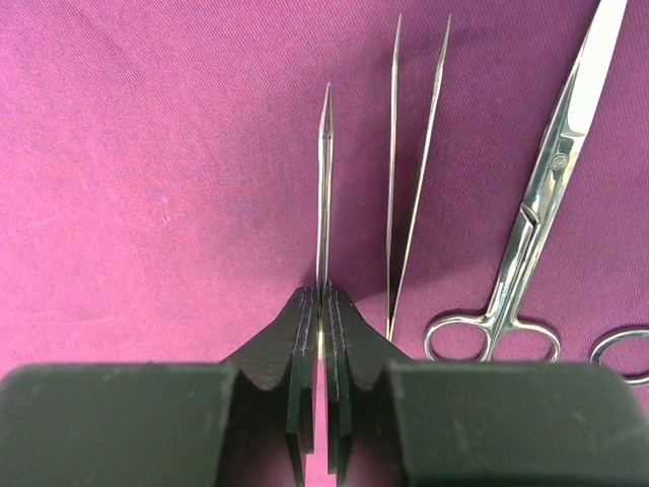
<question>Along the viewing direction, how far away is point (x=353, y=205) (millimeters)? Number only.</question>
<answer>128</answer>
<question>Along the viewing direction, how far away is the scissors at (x=548, y=174) (millimeters)? Number only.</question>
<answer>111</answer>
<question>Along the viewing direction, how far away is the tweezers at (x=424, y=151) (millimeters)? Number only.</question>
<answer>115</answer>
<question>Along the viewing direction, how far away is point (x=635, y=273) (millimeters)? Number only.</question>
<answer>123</answer>
<question>Along the viewing direction, how far away is point (x=221, y=325) (millimeters)? Number only.</question>
<answer>169</answer>
<question>Along the viewing direction, how far away is point (x=269, y=239) (millimeters)? Number only.</question>
<answer>141</answer>
